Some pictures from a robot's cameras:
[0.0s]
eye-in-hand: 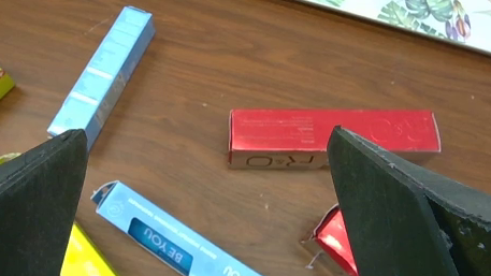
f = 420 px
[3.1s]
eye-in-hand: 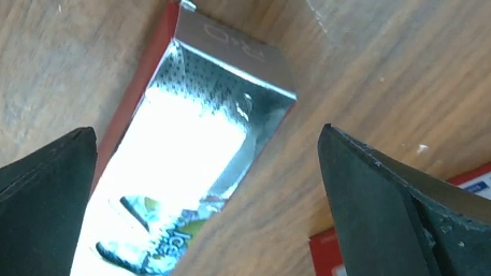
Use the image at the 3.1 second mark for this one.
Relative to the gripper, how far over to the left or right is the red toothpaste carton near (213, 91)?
right: 0.2 cm
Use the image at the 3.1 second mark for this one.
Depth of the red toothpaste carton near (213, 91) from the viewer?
13.3 cm
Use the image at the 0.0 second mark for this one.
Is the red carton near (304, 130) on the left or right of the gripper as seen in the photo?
right
